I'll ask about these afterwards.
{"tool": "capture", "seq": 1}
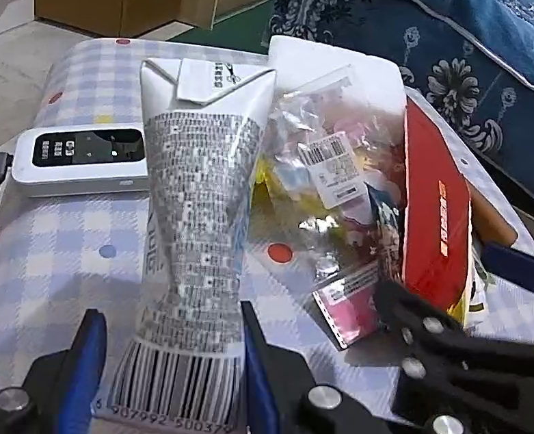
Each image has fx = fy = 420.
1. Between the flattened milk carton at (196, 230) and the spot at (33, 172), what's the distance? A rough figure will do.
174 mm
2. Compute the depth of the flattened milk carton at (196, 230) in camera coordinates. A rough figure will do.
93 mm
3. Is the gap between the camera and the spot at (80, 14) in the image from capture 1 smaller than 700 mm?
no
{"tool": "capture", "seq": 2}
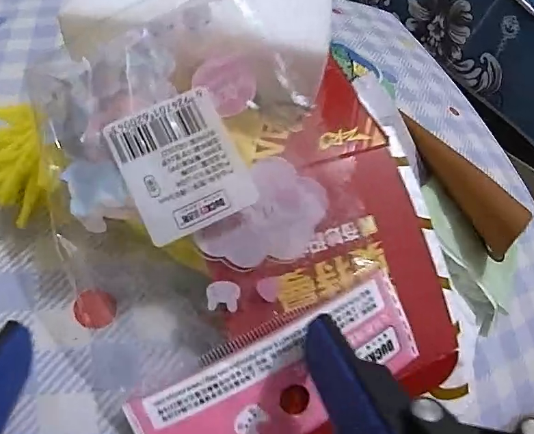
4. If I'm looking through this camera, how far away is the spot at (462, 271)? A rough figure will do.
174 mm
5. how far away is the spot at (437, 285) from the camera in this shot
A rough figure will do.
145 mm
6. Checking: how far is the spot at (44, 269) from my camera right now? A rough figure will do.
135 mm
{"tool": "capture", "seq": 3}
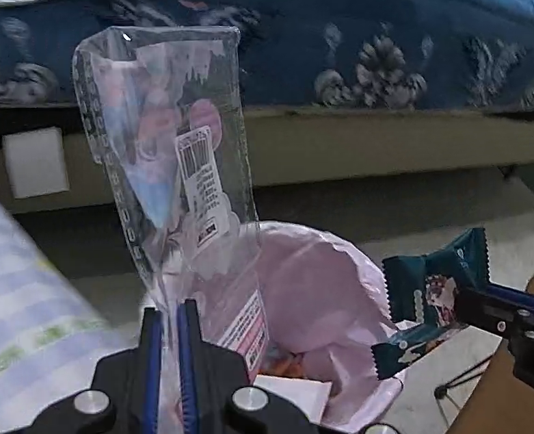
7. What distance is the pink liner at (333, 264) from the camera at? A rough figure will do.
498 mm
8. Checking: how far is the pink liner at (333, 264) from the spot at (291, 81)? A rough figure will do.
267 mm
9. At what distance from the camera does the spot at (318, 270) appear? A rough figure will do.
514 mm
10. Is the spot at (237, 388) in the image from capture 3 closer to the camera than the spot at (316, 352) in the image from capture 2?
yes
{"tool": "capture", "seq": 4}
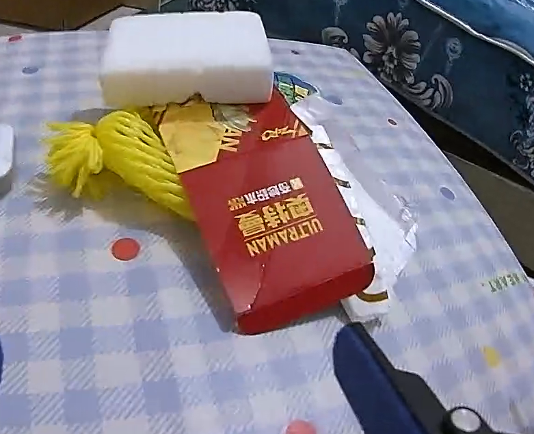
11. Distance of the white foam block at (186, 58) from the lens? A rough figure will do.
223 mm
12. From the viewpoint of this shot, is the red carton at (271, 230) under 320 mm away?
yes
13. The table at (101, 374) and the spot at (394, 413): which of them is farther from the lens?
the table at (101, 374)
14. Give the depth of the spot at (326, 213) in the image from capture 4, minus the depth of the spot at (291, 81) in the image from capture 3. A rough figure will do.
-363 mm
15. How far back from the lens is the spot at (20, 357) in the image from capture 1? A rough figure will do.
156 mm
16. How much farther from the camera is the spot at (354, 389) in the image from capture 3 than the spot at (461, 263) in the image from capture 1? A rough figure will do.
215 mm
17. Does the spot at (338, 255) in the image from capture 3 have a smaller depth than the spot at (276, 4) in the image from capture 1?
yes
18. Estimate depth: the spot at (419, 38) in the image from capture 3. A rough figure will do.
607 mm
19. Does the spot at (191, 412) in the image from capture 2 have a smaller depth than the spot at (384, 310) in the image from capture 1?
yes
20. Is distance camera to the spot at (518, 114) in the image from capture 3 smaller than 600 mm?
no
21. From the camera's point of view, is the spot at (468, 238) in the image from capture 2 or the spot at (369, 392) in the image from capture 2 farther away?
the spot at (468, 238) in the image from capture 2
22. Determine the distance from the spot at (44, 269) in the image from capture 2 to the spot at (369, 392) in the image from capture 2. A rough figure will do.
116 mm
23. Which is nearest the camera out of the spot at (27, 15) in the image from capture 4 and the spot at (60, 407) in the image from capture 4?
the spot at (60, 407) in the image from capture 4
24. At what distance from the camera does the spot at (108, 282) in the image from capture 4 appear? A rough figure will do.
195 mm
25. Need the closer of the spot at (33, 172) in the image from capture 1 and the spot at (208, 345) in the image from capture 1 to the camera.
the spot at (208, 345) in the image from capture 1
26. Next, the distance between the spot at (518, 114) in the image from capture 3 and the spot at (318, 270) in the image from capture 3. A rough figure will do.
774 mm
